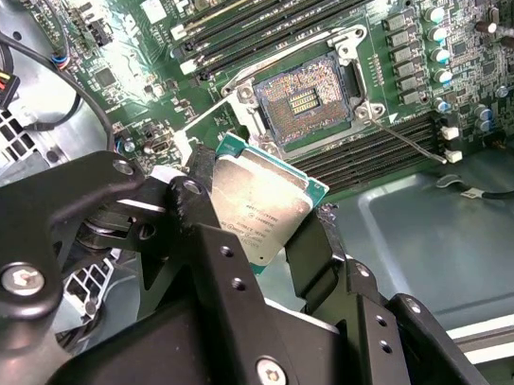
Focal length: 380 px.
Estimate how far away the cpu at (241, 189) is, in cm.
15.5
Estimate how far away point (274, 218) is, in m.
0.148
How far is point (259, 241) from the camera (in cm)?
15.4
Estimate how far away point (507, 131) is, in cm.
27.5
